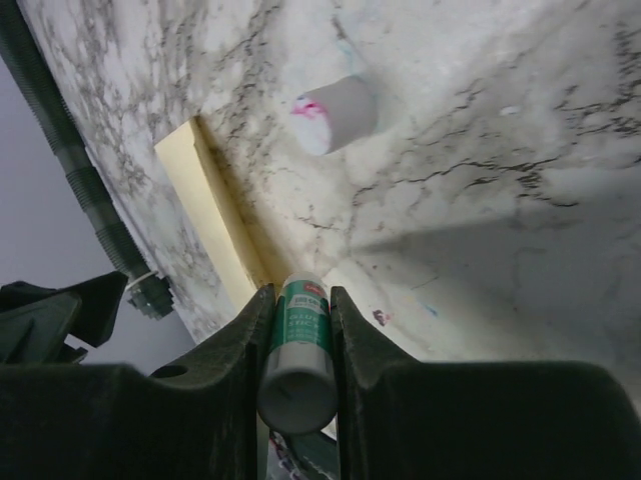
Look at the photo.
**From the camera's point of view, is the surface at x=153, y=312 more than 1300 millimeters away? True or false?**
False.

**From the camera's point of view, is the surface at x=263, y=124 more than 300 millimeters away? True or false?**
False.

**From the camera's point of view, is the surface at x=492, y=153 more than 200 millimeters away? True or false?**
False.

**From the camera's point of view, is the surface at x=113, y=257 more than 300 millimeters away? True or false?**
True.

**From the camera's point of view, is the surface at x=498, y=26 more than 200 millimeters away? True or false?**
False.

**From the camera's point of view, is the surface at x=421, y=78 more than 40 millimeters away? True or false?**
True.

